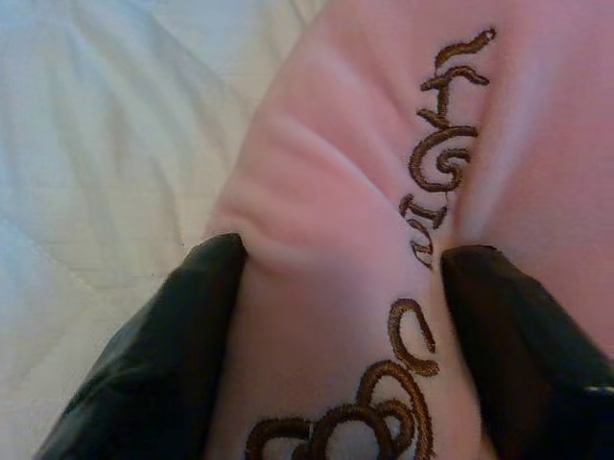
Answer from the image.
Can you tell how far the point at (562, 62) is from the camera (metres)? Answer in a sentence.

The distance from the camera to the point at (562, 62) is 0.088 metres.

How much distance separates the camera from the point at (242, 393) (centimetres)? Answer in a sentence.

The distance from the camera to the point at (242, 393) is 7.3 centimetres.

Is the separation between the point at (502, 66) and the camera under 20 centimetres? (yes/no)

Yes

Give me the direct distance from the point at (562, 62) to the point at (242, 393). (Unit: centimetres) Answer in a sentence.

The direct distance between the point at (562, 62) and the point at (242, 393) works out to 9.9 centimetres.

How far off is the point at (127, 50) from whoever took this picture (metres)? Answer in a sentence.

The z-distance from the camera to the point at (127, 50) is 0.148 metres.

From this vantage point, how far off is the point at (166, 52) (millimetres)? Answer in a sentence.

The range from the camera to the point at (166, 52) is 149 millimetres.

